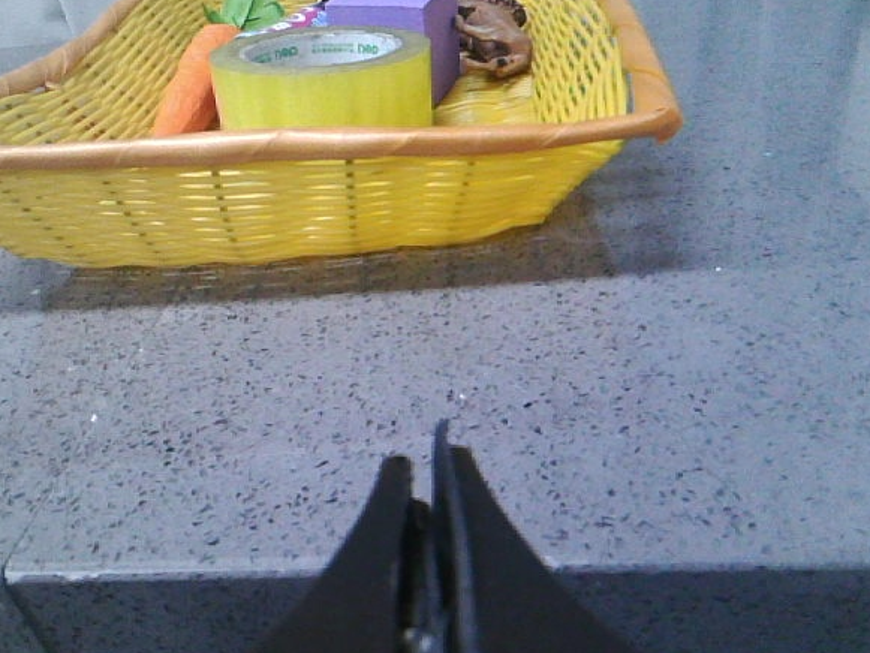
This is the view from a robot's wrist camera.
With respect to the image's vertical axis, is the purple box at (414, 2) displaced down or up from the toy carrot at (187, 107)?
Up.
So in this frame, is the gripper off to the right or the left of the toy carrot at (187, 107)?
Right.
Does the distance from the fingertips to the tape at (318, 77), in a straight line, come to more than 100 millimeters?
Yes.
If the robot picked up the toy carrot at (187, 107), would it need to carry it left or right to reach the purple box at (414, 2)?
Right.
